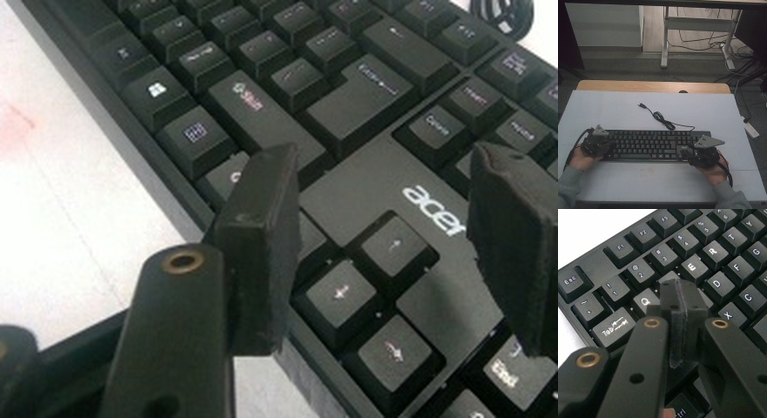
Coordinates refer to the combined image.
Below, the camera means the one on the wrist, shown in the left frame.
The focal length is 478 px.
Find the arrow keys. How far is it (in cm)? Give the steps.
Pixel: (362, 292)
Edge pixels: (313, 326), (367, 280)
Size in the image = √((367 − 313)² + (326 − 280)²) = 71 px
Real size ≈ 1.7 cm
Distance = focal length × real size / size in the image = 478 × 1.7 / 71 = 11.4 cm
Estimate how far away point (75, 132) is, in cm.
17.0
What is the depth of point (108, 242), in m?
0.146
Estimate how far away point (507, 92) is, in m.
0.161
